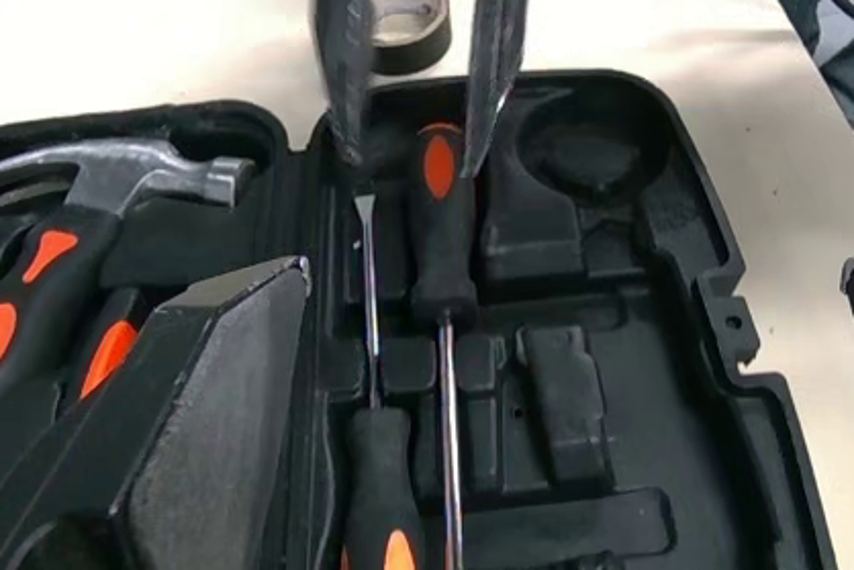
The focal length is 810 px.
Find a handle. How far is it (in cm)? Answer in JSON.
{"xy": [440, 193], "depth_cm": 27.9}
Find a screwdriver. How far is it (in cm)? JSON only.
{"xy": [444, 299], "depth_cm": 25.1}
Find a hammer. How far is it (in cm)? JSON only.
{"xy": [17, 334], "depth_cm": 24.1}
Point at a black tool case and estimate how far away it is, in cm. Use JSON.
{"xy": [648, 548], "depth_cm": 22.1}
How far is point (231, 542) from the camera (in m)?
0.076
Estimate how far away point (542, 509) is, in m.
0.226
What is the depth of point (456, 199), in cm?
27.6
